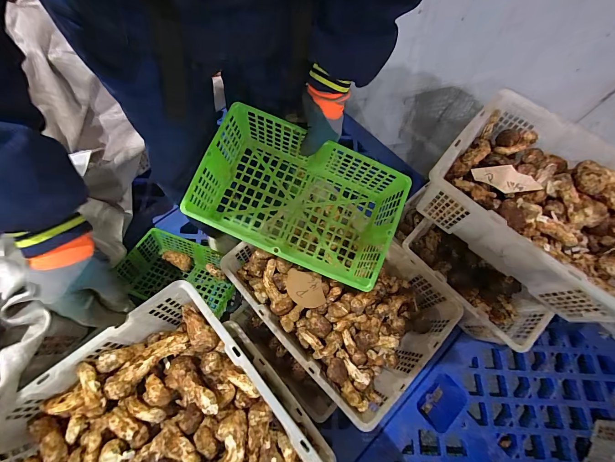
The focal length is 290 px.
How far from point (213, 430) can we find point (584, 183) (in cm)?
92.8

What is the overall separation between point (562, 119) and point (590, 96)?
0.071 m

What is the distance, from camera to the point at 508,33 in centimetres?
73.0

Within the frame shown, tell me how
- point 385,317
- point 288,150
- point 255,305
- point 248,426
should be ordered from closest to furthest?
point 248,426 < point 288,150 < point 255,305 < point 385,317

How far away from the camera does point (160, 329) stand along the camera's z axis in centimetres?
54.3

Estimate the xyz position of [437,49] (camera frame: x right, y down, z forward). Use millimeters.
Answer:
(398, -552, 879)

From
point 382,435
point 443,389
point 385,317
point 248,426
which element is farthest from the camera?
point 443,389

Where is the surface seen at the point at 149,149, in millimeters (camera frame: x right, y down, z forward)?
(-313, -163, 572)

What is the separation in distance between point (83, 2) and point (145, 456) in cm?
61.4

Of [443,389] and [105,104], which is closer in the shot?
[105,104]

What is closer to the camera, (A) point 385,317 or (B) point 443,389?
(A) point 385,317

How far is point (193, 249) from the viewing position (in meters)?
0.968

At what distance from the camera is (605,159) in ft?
2.324

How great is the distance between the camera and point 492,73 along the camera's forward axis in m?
0.806

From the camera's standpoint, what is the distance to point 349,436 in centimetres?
82.9

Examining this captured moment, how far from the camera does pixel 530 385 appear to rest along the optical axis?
934 millimetres

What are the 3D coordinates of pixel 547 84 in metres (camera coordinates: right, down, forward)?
(0.608, -0.370, 0.729)

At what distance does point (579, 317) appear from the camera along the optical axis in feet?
2.098

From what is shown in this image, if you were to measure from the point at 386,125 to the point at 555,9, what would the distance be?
23.73 inches

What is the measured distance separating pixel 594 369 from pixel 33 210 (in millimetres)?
1521

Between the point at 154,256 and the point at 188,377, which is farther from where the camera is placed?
the point at 154,256

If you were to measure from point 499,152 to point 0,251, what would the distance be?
108.3cm

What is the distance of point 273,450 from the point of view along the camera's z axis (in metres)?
0.471
